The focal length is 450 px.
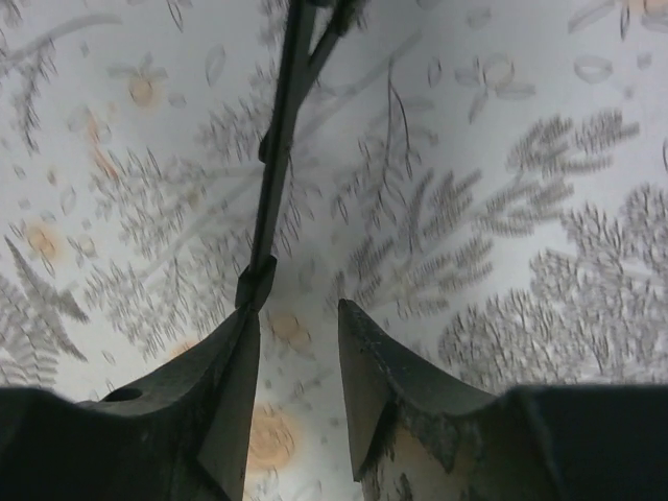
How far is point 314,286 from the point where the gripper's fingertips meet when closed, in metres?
0.013

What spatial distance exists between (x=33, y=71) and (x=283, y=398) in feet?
0.506

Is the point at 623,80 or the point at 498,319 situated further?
the point at 498,319

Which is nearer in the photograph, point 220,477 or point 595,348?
point 220,477

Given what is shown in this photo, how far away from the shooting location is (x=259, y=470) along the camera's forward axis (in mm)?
182

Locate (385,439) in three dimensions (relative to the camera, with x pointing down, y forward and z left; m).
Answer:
(0.028, 0.068, -0.008)

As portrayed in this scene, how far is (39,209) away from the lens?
0.566 feet

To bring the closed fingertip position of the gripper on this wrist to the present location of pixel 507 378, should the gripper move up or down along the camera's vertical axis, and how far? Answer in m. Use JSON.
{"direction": "down", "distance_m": 0.023}

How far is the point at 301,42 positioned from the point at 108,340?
0.455ft

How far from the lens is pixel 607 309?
14.3 cm

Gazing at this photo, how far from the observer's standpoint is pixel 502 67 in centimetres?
13.3

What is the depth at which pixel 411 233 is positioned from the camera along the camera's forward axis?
0.148 meters

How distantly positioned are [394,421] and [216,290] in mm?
120

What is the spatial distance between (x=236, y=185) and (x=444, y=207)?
7.0 centimetres

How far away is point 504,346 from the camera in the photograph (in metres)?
0.151

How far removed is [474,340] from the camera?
0.502 feet

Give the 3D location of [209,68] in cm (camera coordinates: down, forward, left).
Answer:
(-6.1, 14.8, 4.2)

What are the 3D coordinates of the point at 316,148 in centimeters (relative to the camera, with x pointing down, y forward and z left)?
(-3.3, 14.8, 0.6)

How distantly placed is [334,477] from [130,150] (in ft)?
0.480

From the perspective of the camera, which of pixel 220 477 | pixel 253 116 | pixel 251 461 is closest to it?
pixel 220 477

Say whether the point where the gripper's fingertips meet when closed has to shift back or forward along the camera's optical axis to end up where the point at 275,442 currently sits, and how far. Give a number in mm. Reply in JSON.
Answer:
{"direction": "forward", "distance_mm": 28}

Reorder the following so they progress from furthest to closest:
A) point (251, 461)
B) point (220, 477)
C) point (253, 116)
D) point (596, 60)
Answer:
point (251, 461) → point (253, 116) → point (596, 60) → point (220, 477)

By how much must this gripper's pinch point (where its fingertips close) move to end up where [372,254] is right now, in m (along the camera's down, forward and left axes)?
(-0.019, 0.004, -0.024)

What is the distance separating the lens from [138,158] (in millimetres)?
160

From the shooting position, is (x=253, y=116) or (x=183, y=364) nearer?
(x=183, y=364)

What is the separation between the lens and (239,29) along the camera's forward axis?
0.470 feet

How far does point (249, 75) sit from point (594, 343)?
13.9 centimetres
